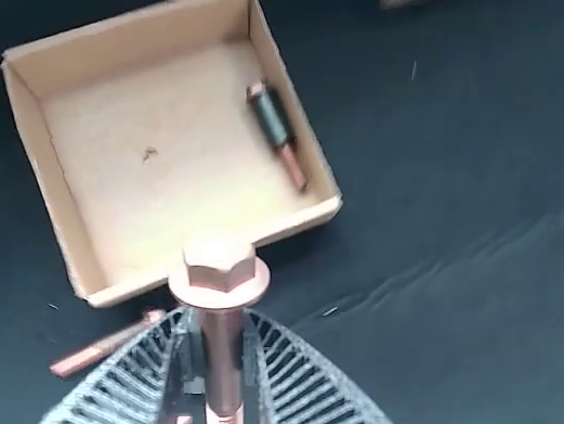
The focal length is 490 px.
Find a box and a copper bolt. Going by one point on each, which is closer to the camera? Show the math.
Box: pixel (38, 142), depth ≈ 31.2 cm
Copper bolt: pixel (215, 369), depth ≈ 12.5 cm
Comparison: 12.5 < 31.2
Closer: copper bolt
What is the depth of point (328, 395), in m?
0.097
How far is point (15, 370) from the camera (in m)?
0.310
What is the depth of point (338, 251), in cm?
33.1
